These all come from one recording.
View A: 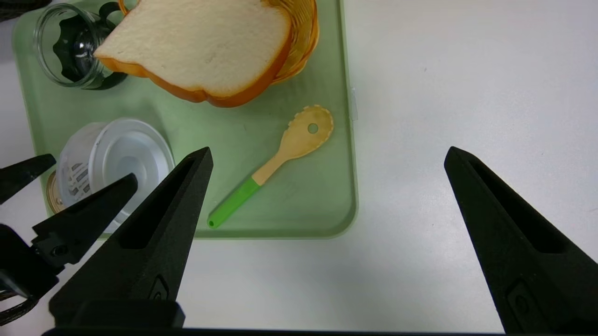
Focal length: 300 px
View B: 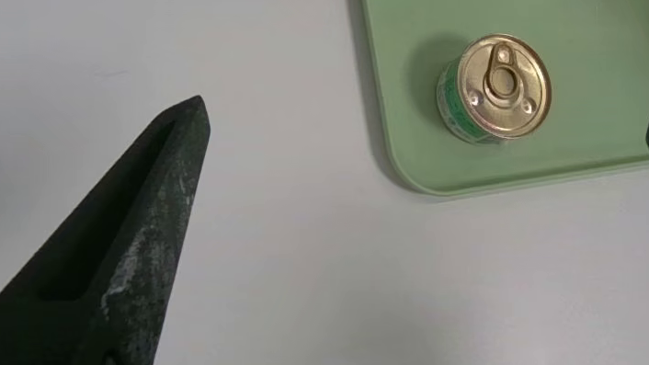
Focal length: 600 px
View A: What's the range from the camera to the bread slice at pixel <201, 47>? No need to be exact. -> 230 millimeters
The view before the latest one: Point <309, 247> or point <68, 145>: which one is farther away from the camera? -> point <309, 247>
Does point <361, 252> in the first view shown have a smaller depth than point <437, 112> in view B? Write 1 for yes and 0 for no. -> 1
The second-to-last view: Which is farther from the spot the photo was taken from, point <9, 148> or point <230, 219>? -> point <9, 148>
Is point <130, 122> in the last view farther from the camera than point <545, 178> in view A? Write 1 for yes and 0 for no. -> 1
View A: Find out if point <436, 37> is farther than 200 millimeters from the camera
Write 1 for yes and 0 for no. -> 1
